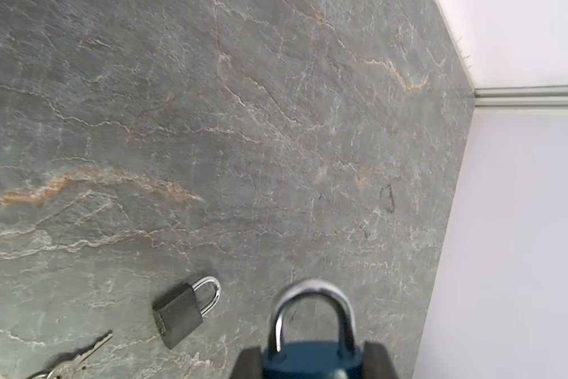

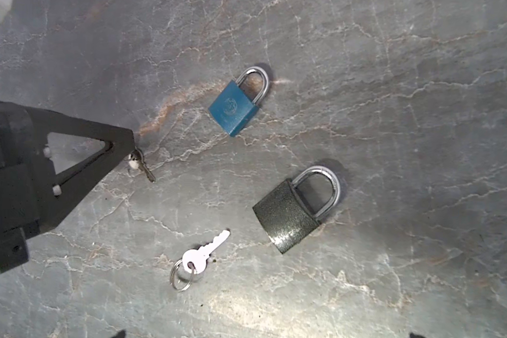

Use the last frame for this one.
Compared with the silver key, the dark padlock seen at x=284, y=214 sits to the right in the photo.
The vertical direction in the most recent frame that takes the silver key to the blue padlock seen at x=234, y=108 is up.
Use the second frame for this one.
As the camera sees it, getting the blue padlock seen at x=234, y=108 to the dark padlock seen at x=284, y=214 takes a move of 3.1 cm right, 6.0 cm down and 1.8 cm back.
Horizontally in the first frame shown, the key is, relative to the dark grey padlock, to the left.
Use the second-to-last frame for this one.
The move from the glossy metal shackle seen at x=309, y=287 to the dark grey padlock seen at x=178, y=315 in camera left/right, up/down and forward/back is 8.9 cm left, 7.5 cm down and 17.4 cm forward.
